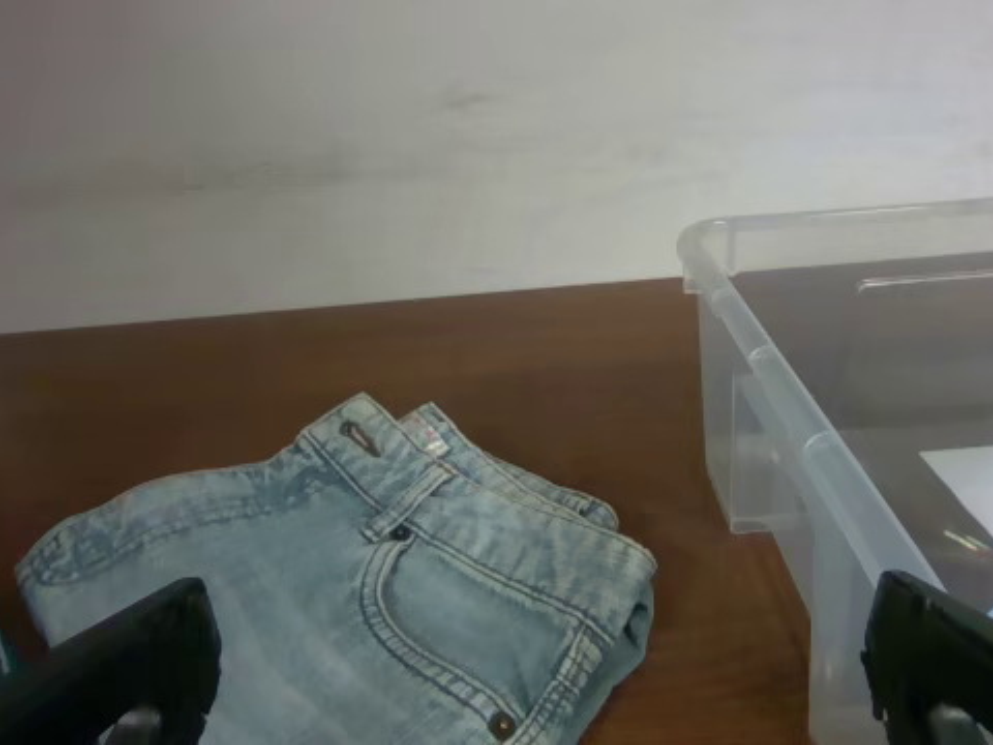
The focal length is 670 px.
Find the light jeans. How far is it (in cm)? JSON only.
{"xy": [381, 601], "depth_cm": 28.2}
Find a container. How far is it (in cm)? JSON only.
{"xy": [754, 363], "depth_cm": 21.0}
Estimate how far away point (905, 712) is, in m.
0.086
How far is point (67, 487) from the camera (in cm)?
41.8
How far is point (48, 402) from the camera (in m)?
0.514
